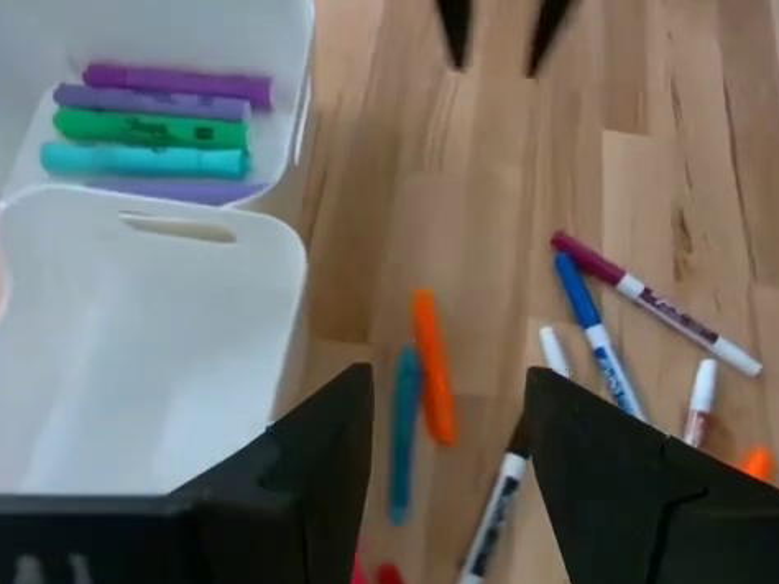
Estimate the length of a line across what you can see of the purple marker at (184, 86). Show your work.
Physical span: about 11.8 cm
Edges: (84, 78), (269, 93)
Apparent span = sqrt((269 - 84)^2 + (93 - 78)^2) = 186 px
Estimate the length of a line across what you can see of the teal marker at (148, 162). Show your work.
Physical span: about 12.0 cm
Edges: (41, 157), (250, 167)
Apparent span = sqrt((250 - 41)^2 + (167 - 157)^2) = 209 px
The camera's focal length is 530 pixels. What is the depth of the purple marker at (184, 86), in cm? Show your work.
Distance = focal length * physical span / apparent span = 530 * 11.8 / 186 = 33.6 cm
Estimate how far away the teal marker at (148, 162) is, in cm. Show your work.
Distance = focal length * physical span / apparent span = 530 * 12.0 / 209 = 30.4 cm
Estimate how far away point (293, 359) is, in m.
0.24
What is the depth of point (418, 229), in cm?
32.5
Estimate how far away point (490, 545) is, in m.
0.26
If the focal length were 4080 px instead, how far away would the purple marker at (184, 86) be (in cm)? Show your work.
Distance = focal length * physical span / apparent span = 4080 * 11.8 / 186 = 258.8 cm
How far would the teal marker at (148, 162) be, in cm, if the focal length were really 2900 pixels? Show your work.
Distance = focal length * physical span / apparent span = 2900 * 12.0 / 209 = 166.5 cm
